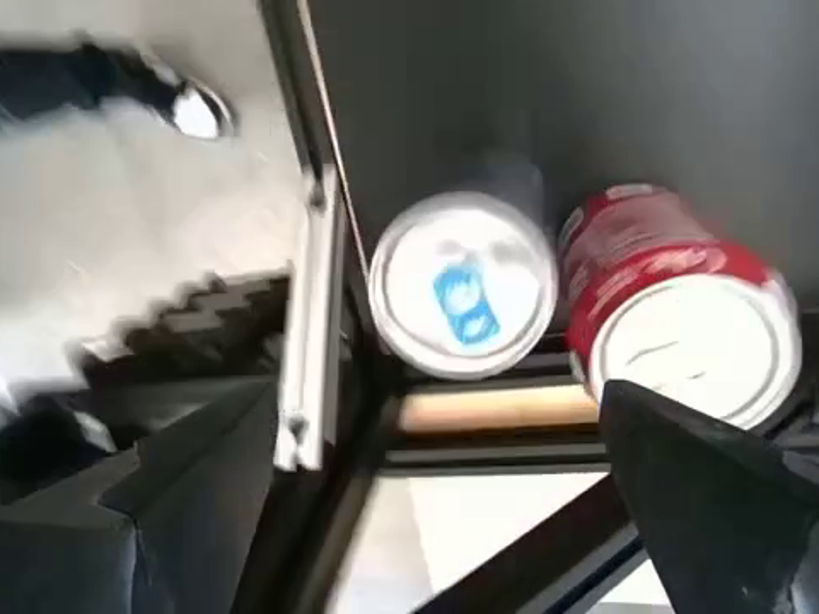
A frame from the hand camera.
**Question:** If this photo were printed mirror-reversed across a two-page spread, which page would the red can at x=679, y=307 be on, right or left?
Options: left | right
**Answer:** left

**Question:** Is it accurate to tell a viewer of this photo that the silver-topped can at x=464, y=280 sits on the right side of the red can at x=679, y=307?
Options: no | yes
**Answer:** no

